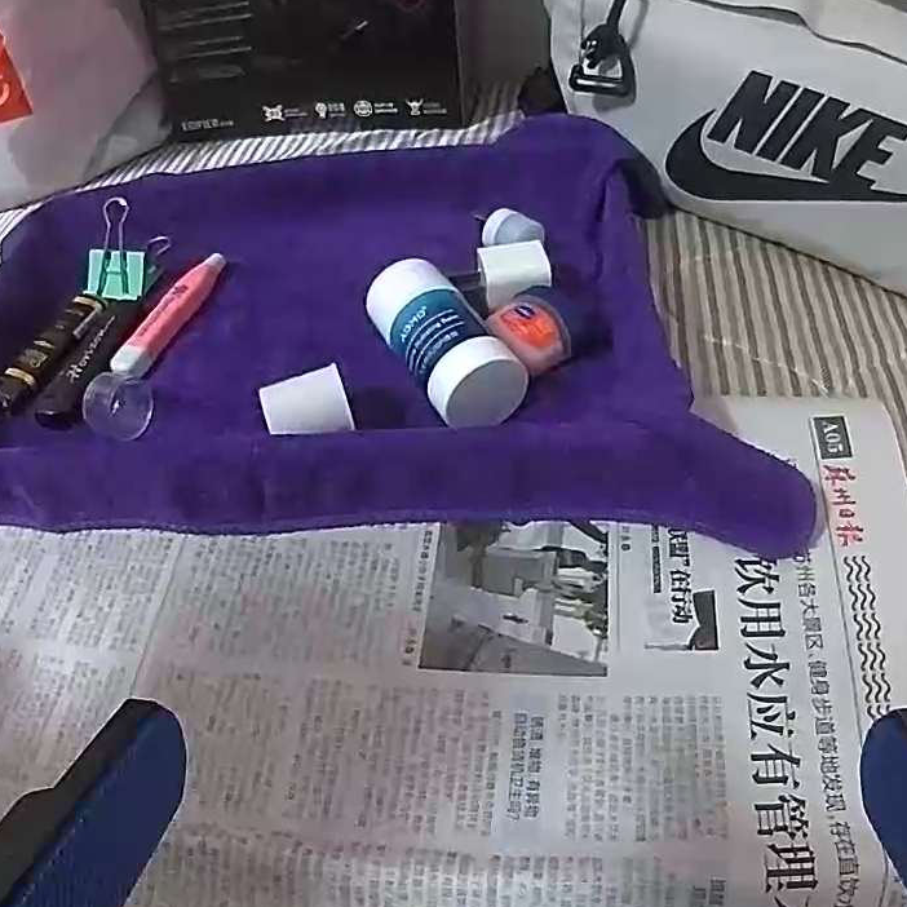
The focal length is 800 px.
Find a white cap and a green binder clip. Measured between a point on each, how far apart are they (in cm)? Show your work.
White cap: pixel (305, 401), depth ≈ 28.3 cm
Green binder clip: pixel (116, 271), depth ≈ 36.6 cm
Offset in the image plane ≈ 15.5 cm
Depth offset = 36.6 - 28.3 = 8.3 cm
Straight-line distance = √(offset in the image plane² + depth offset²) = √(15.5² + 8.3²) = 17.6 cm
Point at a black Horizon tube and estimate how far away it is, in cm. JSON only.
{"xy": [82, 366], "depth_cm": 32.5}
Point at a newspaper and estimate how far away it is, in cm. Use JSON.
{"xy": [379, 828], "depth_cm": 21.3}
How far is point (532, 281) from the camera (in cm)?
33.3
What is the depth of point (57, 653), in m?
0.25
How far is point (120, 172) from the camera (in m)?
0.48
